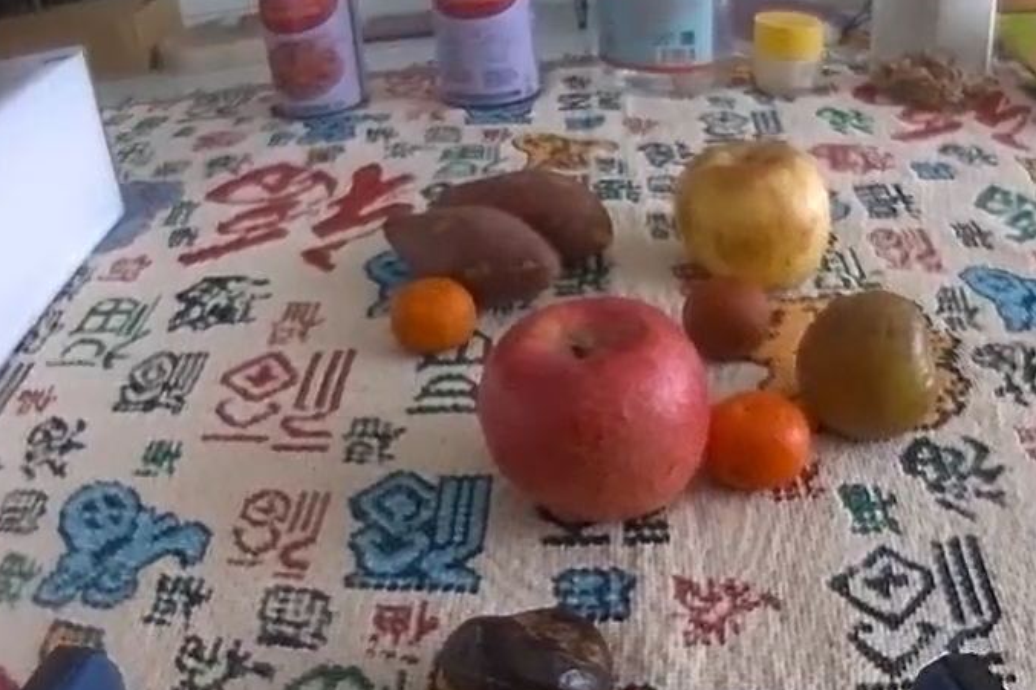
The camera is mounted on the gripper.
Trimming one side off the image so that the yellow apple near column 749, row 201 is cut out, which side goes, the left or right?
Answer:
right
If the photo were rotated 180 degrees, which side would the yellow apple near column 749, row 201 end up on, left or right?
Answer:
left
